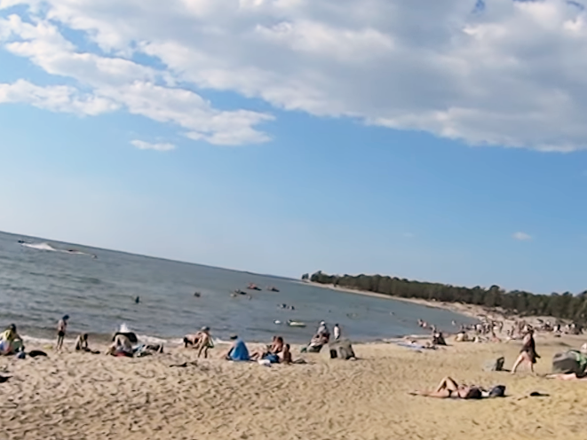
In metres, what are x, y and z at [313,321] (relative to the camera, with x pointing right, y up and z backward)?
(1.43, -7.33, -48.65)

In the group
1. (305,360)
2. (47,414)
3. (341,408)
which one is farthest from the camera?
(305,360)

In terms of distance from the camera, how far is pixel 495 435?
1008 centimetres

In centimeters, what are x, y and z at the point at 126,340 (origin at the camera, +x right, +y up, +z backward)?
(-472, -340, -1881)

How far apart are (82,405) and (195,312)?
104 feet

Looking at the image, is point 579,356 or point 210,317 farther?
point 210,317

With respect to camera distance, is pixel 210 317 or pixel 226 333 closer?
pixel 226 333

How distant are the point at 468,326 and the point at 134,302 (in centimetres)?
3834

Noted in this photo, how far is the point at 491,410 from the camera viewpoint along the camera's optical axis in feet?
40.1

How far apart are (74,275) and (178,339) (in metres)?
35.9

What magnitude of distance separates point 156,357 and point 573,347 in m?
31.7

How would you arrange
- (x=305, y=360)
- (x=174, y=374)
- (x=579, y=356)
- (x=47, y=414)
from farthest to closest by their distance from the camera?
(x=305, y=360)
(x=579, y=356)
(x=174, y=374)
(x=47, y=414)

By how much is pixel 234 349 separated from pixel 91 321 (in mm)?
11481

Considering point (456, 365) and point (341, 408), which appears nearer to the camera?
point (341, 408)

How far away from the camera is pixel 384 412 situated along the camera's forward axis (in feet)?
40.6

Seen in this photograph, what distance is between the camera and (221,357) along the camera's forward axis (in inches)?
824

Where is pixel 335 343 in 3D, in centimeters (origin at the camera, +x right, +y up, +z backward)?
(149, -450, -2454)

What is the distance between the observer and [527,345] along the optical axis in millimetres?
18956

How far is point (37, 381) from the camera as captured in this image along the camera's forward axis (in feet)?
41.2

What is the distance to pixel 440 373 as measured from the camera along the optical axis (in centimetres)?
2100

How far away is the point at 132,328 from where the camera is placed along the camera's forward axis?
28747mm

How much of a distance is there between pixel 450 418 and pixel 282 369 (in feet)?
24.5

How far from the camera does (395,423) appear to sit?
1106 centimetres
